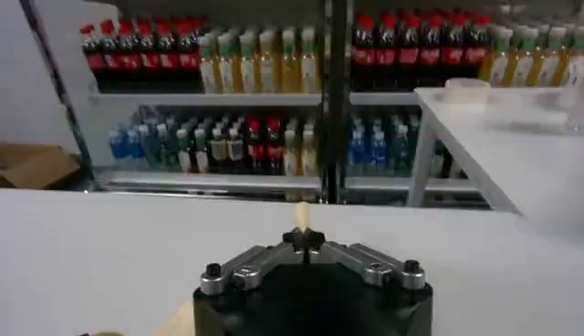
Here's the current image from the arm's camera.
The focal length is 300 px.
1. Estimate, in the real 3D scene, the distance from pixel column 391, row 132 to pixel column 473, row 313.
a) 171 millimetres
b) 536 millimetres
c) 951 millimetres
d) 303 millimetres
c) 951 millimetres
2. Pixel column 375, row 98 is how far from pixel column 551, row 79?
a) 136 millimetres
b) 67 millimetres
c) 279 millimetres
d) 571 millimetres
d) 571 millimetres
3. What is the depth value of pixel column 379, row 102?
a) 697 millimetres
b) 2224 millimetres
c) 1511 millimetres
d) 1026 millimetres
d) 1026 millimetres
4. Say how much deeper pixel column 391, row 132 sits than pixel column 473, row 313.
a) 1396 millimetres
b) 887 millimetres
b) 887 millimetres
